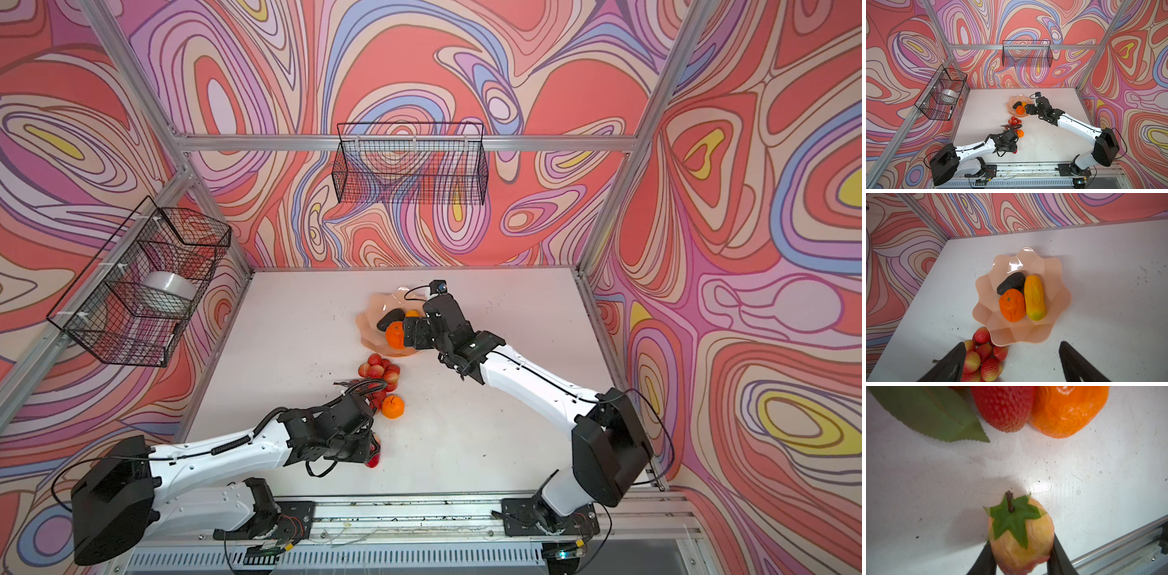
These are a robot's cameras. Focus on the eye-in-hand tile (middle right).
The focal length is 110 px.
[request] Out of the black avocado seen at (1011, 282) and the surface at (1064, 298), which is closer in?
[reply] The surface at (1064, 298).
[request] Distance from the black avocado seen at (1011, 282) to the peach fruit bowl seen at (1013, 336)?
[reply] 13.1 cm.
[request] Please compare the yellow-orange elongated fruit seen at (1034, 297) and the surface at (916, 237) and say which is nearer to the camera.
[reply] The yellow-orange elongated fruit seen at (1034, 297).
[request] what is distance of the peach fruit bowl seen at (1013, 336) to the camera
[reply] 24.7 cm.
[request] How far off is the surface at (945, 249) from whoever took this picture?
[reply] 60.3 cm.
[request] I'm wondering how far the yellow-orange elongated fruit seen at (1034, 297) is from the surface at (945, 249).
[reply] 60.0 cm.
